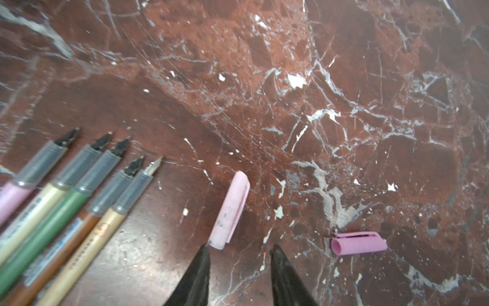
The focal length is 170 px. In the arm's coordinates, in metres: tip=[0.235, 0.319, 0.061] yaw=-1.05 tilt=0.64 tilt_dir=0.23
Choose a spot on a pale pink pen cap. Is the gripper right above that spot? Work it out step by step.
Pale pink pen cap: at (231, 210)
Going straight down, the gripper lands at: (225, 231)
Gap right in the image ≈ 0.004 m
Gap up in the image ≈ 0.014 m
Image right, in the arm's axes = (cos(yaw), sin(yaw)) = (cos(-1.05), sin(-1.05)) = (0.498, -0.867)
Image up, in the arm's axes = (-sin(yaw), cos(yaw)) = (0.867, 0.498)
Move = gap right × image right + gap up × image up = 0.004 × (0.498, -0.867) + 0.014 × (0.867, 0.498) = (0.014, 0.004) m
New position = tip + move = (0.235, 0.319) + (0.014, 0.004) = (0.249, 0.323) m
Distance to move = √(0.014² + 0.004²) = 0.015 m
Lined up (within 0.02 m)? 0.015 < 0.02, so yes
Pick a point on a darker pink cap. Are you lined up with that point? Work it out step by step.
Darker pink cap: at (358, 243)
Going straight down, the gripper lands at: (225, 231)
Gap right in the image ≈ 0.131 m
Gap up in the image ≈ -0.021 m
Image right, in the arm's axes = (cos(yaw), sin(yaw)) = (cos(-1.05), sin(-1.05)) = (0.498, -0.867)
Image up, in the arm's axes = (-sin(yaw), cos(yaw)) = (0.867, 0.498)
Move = gap right × image right + gap up × image up = 0.131 × (0.498, -0.867) + (-0.021) × (0.867, 0.498) = (0.047, -0.124) m
New position = tip + move = (0.235, 0.319) + (0.047, -0.124) = (0.282, 0.195) m
Distance to move = √(0.047² + (-0.124)²) = 0.133 m
Lined up (within 0.02 m)? 0.133 ≥ 0.02, so no
